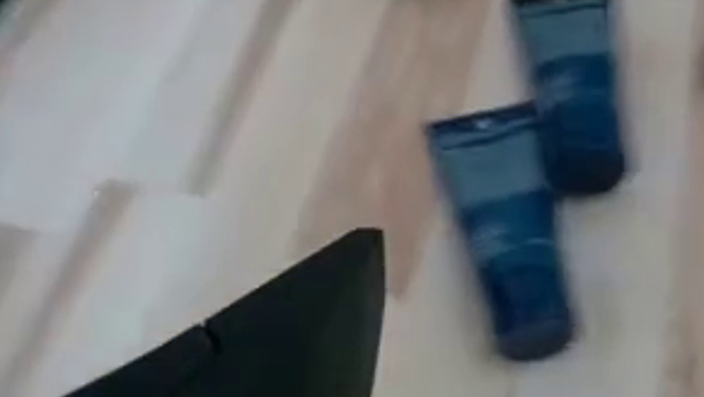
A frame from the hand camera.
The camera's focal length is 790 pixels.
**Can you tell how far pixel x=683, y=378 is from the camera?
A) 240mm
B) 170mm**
A

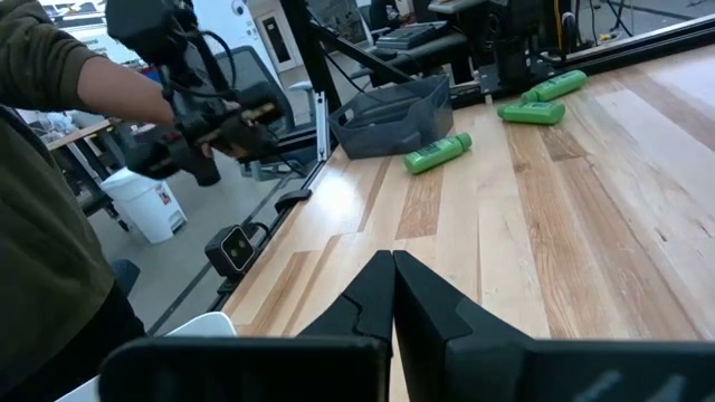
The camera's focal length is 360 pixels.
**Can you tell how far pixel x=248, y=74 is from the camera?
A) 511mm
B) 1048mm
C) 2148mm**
C

